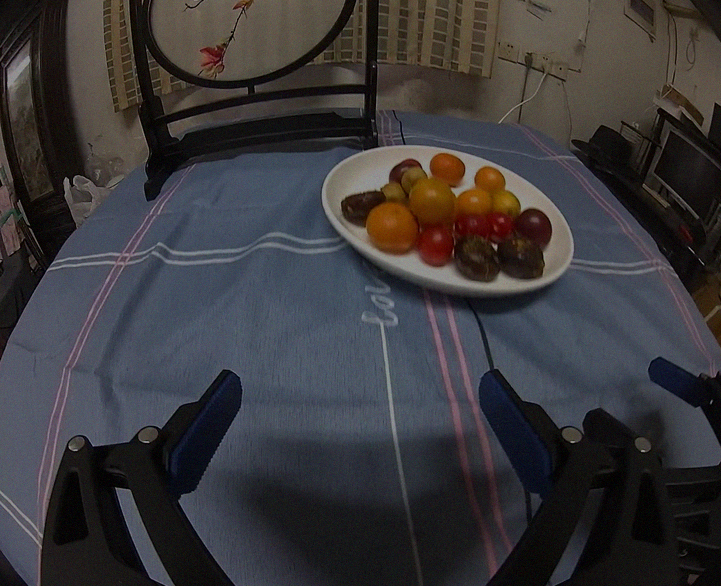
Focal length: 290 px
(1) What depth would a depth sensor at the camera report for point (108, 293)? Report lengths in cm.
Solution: 21.3
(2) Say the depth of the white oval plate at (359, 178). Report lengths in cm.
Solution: 31.3
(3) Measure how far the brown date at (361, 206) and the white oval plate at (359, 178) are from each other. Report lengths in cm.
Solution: 8.6
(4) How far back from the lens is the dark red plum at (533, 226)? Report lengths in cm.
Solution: 23.1
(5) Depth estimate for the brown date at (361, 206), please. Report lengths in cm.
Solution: 24.6
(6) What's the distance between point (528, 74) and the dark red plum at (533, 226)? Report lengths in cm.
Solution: 108.9
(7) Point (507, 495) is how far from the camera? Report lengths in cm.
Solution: 12.4
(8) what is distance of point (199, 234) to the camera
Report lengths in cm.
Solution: 27.2
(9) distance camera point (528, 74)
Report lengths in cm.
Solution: 77.4
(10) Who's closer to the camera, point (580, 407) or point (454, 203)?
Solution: point (580, 407)
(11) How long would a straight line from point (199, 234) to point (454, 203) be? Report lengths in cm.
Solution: 25.1
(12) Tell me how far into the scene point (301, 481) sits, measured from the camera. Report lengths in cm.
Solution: 13.5
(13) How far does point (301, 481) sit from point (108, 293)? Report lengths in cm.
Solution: 25.4
